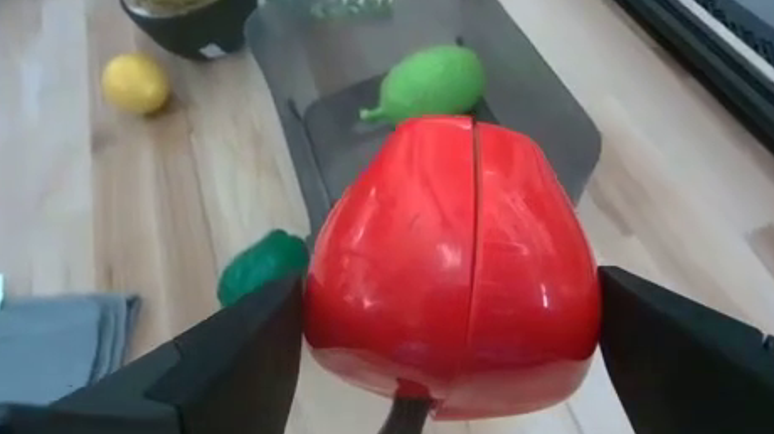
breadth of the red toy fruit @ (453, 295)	2 inches
